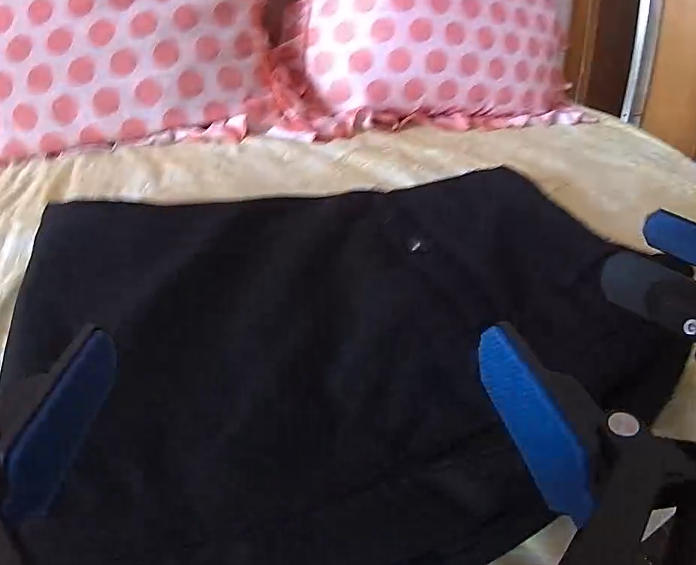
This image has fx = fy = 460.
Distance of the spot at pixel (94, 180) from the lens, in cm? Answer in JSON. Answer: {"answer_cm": 34.6}
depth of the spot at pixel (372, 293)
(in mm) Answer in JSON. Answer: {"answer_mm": 240}
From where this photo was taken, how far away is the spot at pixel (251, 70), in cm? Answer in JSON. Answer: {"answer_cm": 43.7}
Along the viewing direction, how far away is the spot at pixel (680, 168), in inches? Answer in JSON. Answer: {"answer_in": 19.2}
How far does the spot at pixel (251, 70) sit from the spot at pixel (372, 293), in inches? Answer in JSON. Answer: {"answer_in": 12.6}
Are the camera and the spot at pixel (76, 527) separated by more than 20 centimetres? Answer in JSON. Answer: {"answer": false}
